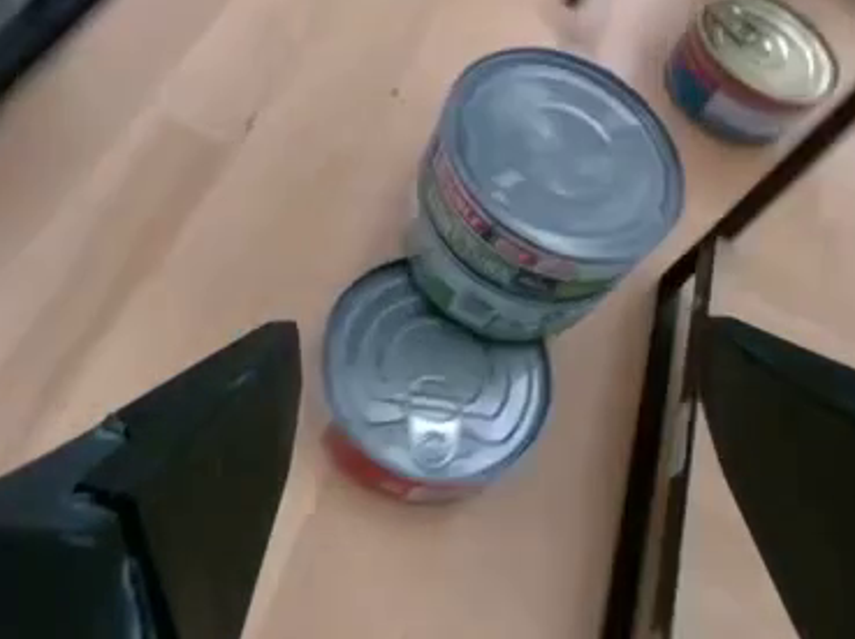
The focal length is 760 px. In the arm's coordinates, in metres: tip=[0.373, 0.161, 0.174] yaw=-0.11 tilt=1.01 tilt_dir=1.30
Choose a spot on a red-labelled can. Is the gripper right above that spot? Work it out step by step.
Red-labelled can: pixel (432, 378)
Spot straight below the gripper: (326, 591)
Error right in the image ≈ 0.027 m
Error up in the image ≈ 0.065 m
Image right, in the arm's axes = (cos(yaw), sin(yaw)) = (cos(-0.11), sin(-0.11)) = (0.994, -0.110)
Image up, in the arm's axes = (-sin(yaw), cos(yaw)) = (0.110, 0.994)
Move = error right * image right + error up * image up = 0.027 * (0.994, -0.110) + 0.065 * (0.110, 0.994) = (0.034, 0.062) m
New position = tip + move = (0.373, 0.161) + (0.034, 0.062) = (0.407, 0.223) m
Distance to move = sqrt(0.034^2 + 0.062^2) = 0.071 m
Lined up (within 0.02 m)? 0.071 >= 0.02, so no
